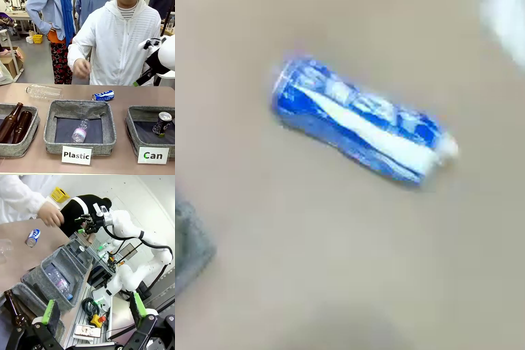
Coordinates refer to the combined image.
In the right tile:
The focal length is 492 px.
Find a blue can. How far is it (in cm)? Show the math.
Pixel: (361, 137)
Edges: (275, 81), (440, 163)
Size in pixels = sqrt((440 - 275)**2 + (163 - 81)**2) = 184 px
True size ~ 13.6 cm
Depth = focal length * true size / size in pixels = 492 * 13.6 / 184 = 36.4 cm
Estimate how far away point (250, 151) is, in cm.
37.8
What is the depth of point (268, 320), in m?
0.353
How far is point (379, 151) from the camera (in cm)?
35.4
